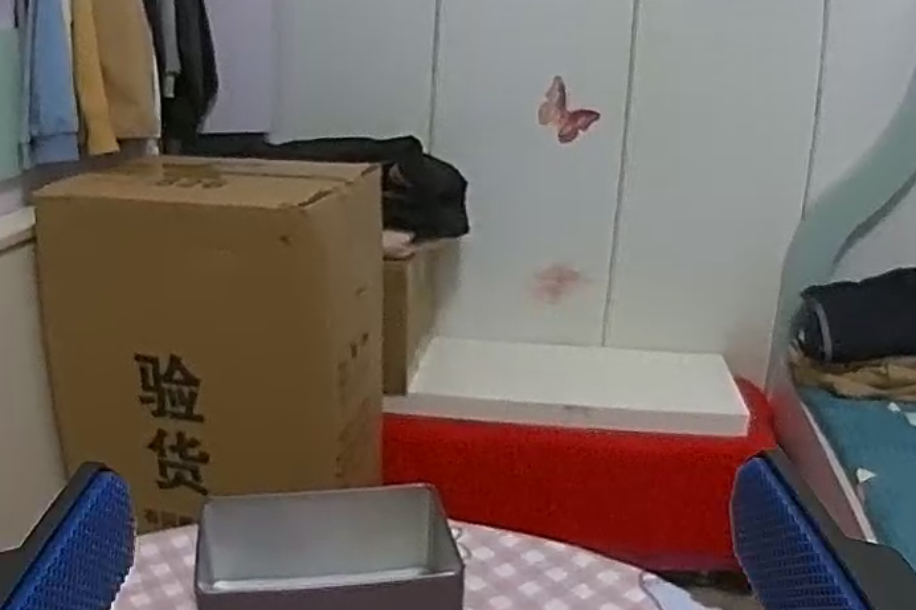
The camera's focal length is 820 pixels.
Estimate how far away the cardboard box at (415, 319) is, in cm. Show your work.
True span ~ 24.3 cm
Opposite edges: (414, 369), (418, 243)
Apparent span = sqrt((418 - 414)**2 + (369 - 243)**2) = 126 px
Distance from the camera = focal length * true span / apparent span = 820 * 24.3 / 126 = 158.1 cm
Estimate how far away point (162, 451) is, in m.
1.145
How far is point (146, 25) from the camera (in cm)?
133.6
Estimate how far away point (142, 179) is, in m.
1.175
